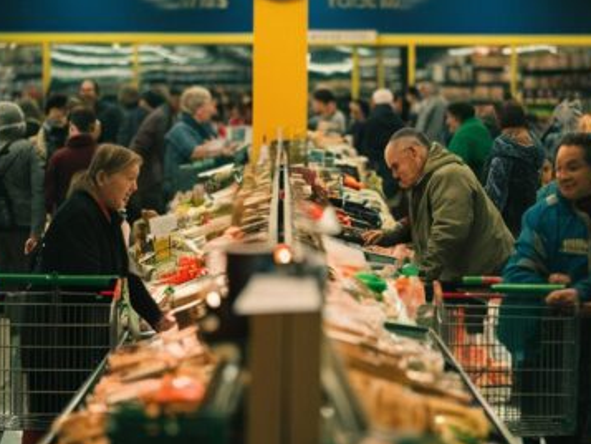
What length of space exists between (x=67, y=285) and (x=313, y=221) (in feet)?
3.21

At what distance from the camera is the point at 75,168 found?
9.29 meters

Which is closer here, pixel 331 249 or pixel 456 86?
pixel 331 249

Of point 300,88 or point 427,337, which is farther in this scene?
point 300,88

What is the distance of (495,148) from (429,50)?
1264 centimetres

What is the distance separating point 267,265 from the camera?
3.00 metres

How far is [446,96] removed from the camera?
72.0ft

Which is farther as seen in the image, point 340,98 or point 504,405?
point 340,98

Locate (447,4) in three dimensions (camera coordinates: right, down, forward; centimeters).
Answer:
(226, -323, 2228)

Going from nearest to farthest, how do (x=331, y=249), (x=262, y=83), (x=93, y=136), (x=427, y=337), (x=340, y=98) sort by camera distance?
(x=427, y=337)
(x=331, y=249)
(x=93, y=136)
(x=262, y=83)
(x=340, y=98)

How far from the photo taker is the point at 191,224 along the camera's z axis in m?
7.88

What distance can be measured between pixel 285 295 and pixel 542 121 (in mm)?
19552

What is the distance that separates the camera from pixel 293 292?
8.27ft

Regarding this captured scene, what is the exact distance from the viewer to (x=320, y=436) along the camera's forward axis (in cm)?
249

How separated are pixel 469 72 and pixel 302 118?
30.4 ft

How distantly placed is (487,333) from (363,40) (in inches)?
656

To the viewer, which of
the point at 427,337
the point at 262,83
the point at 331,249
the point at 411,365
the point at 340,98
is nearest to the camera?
the point at 411,365

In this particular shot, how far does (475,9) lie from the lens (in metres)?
22.2

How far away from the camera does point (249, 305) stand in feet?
8.01

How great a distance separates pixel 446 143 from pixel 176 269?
9.43 metres

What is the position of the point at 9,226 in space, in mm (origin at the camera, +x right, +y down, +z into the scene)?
(-1855, 27, 9746)

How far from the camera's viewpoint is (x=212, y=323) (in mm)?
2919

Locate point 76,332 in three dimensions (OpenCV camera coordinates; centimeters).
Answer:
(-84, 43, 583)
